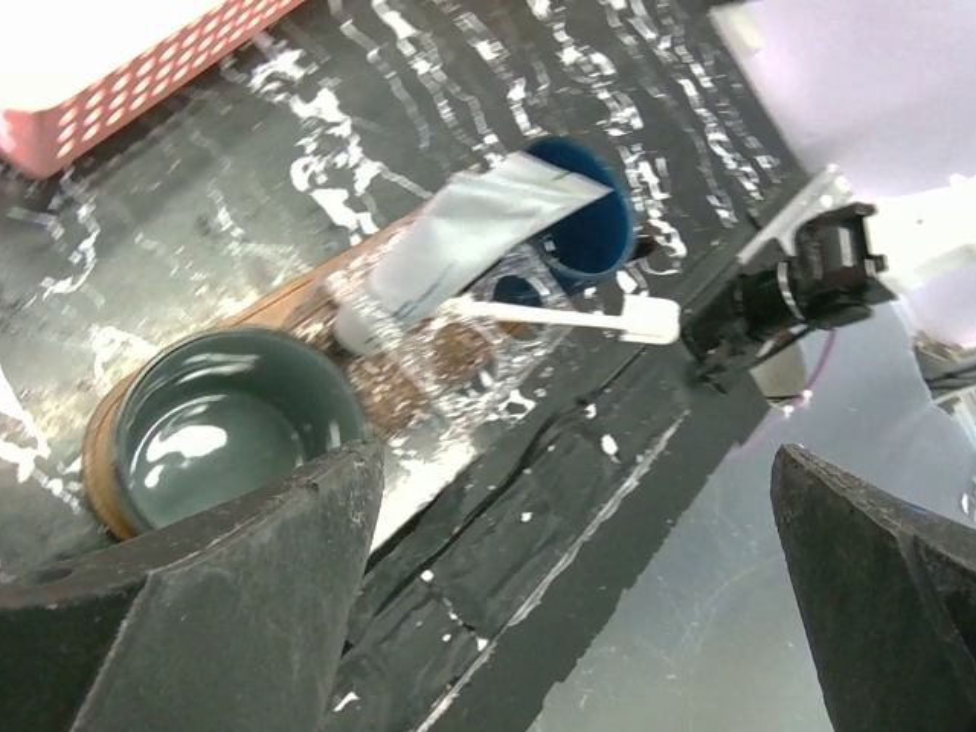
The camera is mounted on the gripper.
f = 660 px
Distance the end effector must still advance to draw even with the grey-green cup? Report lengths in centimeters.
10.7 cm.
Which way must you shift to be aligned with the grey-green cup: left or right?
Left.
